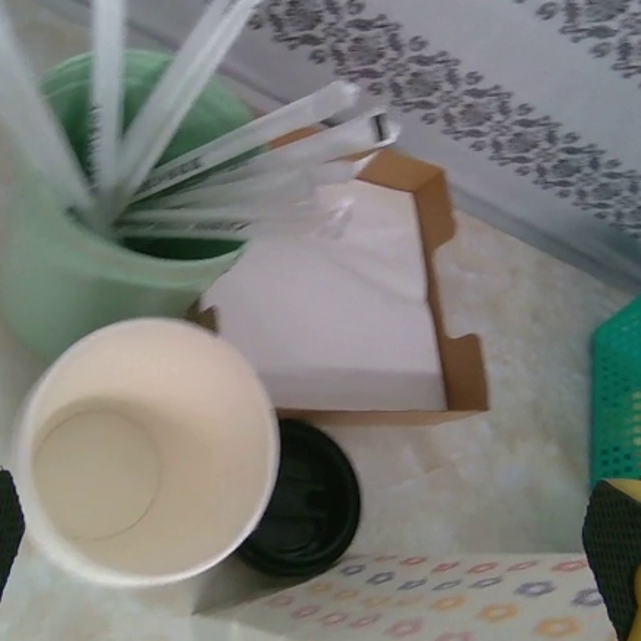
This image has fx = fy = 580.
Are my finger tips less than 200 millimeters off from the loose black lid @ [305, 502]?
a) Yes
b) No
b
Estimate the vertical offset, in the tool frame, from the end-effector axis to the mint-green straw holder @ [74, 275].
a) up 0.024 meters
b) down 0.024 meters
b
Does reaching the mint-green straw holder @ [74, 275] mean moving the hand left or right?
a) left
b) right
a
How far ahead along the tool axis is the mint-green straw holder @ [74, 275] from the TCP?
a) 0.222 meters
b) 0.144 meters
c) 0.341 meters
b
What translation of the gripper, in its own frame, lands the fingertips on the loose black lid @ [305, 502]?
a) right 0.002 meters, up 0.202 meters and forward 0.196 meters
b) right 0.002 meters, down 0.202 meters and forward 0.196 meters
b
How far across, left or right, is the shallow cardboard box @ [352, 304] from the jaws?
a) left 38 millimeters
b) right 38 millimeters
b
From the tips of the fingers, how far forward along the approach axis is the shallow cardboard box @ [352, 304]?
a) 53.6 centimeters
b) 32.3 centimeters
b
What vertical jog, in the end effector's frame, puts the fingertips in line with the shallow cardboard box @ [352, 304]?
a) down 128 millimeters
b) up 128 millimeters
a
